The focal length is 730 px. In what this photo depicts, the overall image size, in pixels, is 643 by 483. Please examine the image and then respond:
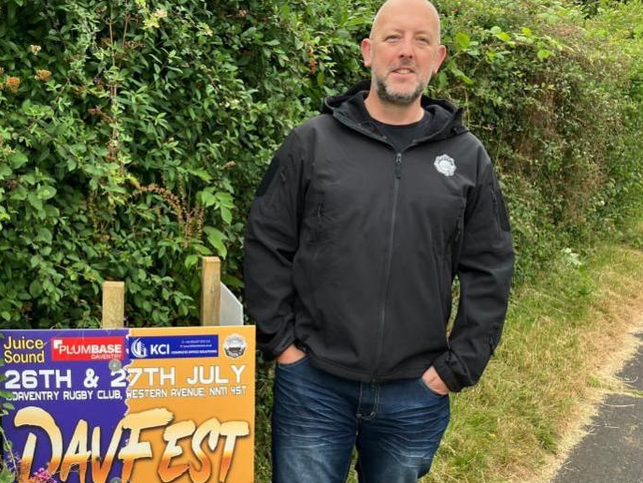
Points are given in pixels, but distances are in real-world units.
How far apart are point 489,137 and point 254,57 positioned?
3.26 m

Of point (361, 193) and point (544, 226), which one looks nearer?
point (361, 193)

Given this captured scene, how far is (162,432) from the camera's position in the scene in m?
2.30

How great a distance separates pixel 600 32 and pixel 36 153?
7946mm

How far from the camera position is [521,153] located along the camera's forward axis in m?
6.50

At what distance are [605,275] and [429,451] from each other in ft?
17.8

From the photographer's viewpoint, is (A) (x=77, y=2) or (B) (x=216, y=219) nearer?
(A) (x=77, y=2)

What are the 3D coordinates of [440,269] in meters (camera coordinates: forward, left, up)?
(2.49, -0.40, -0.09)

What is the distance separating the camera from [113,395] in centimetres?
223

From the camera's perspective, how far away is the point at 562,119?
23.2 ft

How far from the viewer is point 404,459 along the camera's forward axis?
255 cm

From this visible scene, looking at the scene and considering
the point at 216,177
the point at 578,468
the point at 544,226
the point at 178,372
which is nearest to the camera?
the point at 178,372

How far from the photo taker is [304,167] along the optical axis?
2.46 metres

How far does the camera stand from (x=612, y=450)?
4549mm

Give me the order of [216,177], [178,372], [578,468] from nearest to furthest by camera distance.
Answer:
1. [178,372]
2. [216,177]
3. [578,468]

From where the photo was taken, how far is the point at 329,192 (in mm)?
2405

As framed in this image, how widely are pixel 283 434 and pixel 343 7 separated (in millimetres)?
2486

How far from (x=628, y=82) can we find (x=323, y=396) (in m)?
8.05

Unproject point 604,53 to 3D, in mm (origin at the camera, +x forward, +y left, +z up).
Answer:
(8392, -3160, 2103)

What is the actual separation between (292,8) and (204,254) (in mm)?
1502

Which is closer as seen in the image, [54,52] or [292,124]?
[54,52]

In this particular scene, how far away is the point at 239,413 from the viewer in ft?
7.82

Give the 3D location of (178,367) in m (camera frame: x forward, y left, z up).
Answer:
(2.29, 0.45, -0.40)
